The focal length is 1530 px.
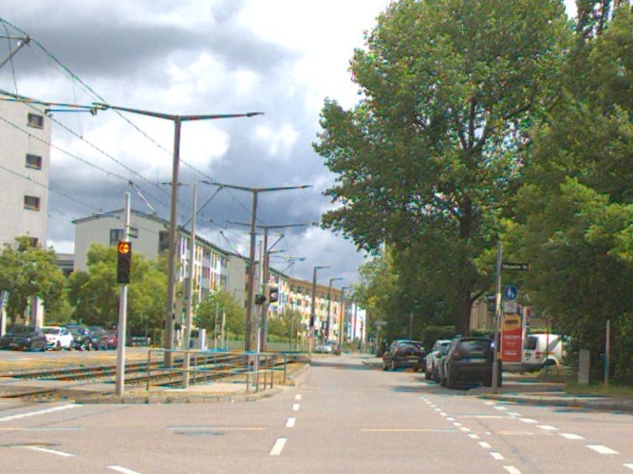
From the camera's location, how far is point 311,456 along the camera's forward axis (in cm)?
1804

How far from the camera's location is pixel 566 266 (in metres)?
46.6

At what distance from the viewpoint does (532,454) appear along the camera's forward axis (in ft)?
61.8

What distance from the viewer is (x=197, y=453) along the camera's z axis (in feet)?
60.4

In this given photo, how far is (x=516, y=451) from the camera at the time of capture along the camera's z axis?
63.6ft

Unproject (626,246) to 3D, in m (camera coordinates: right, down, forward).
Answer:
(8.47, 0.22, 41.33)

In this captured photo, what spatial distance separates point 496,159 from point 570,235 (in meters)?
35.3

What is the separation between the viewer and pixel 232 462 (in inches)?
675

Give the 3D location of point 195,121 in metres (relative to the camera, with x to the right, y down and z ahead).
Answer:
(-4.69, -4.33, 61.71)

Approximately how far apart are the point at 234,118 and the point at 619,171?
18526 millimetres

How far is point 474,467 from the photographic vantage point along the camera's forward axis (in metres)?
16.9

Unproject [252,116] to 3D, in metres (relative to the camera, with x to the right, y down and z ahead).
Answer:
(-2.47, -4.55, 61.42)

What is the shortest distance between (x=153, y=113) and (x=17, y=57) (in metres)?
30.0

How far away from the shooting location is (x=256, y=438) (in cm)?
2137

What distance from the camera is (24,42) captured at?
105 ft
